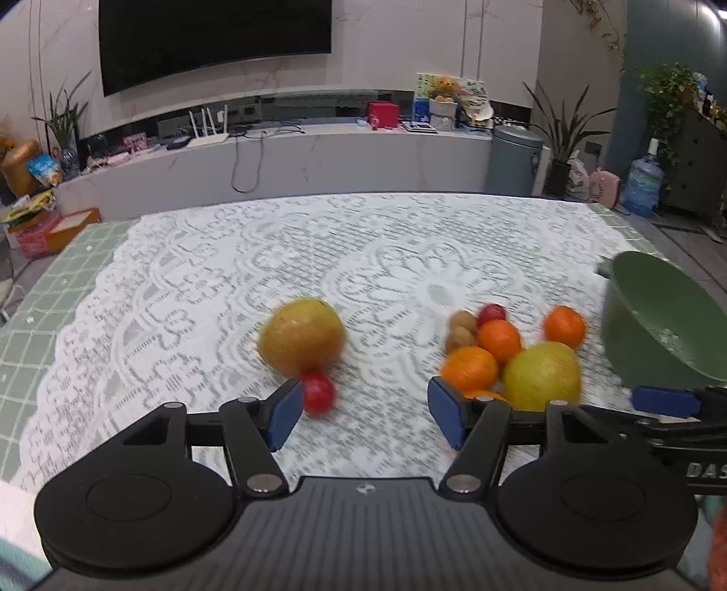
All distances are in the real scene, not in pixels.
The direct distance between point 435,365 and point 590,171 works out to 244.9 centimeters.
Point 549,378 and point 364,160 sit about 149.1 centimeters from each other.
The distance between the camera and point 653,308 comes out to 30.7 centimeters.
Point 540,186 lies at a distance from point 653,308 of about 167.7 centimeters.
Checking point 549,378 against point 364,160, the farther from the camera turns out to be point 364,160.
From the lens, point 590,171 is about 189.3 centimeters away.
